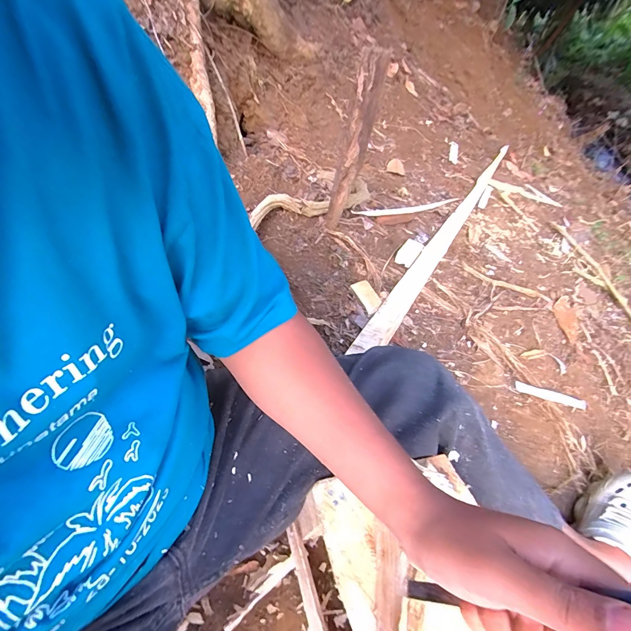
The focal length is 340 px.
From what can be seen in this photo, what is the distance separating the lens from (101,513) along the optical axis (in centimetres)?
19.7

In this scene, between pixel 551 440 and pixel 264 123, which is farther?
pixel 264 123

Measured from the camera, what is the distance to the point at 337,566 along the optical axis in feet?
1.024

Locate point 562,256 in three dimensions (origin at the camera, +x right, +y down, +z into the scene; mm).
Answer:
(832, -199, 1129)

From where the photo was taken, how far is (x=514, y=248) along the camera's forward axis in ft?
3.554

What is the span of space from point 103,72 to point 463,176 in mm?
1541

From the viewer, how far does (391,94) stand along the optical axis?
1.612 m

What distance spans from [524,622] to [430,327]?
637 mm

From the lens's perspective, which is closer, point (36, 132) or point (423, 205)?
point (36, 132)

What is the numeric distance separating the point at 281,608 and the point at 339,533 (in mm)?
239

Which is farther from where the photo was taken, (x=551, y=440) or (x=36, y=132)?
(x=551, y=440)

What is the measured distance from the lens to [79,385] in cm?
19.0

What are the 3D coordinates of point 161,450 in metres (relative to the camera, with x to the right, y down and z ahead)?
(-0.109, 0.095, 0.236)

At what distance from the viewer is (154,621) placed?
0.940ft

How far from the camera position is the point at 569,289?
1.018 meters

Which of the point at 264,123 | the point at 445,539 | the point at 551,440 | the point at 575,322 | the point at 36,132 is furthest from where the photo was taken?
the point at 264,123

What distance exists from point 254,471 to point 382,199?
36.56 inches

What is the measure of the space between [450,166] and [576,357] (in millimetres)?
980

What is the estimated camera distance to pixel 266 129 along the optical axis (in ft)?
3.561

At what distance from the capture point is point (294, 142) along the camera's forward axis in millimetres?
1119

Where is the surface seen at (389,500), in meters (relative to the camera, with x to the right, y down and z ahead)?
(0.052, 0.131, 0.237)

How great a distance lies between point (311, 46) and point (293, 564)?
1651mm

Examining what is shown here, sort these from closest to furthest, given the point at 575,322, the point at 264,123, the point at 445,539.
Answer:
the point at 445,539 → the point at 575,322 → the point at 264,123
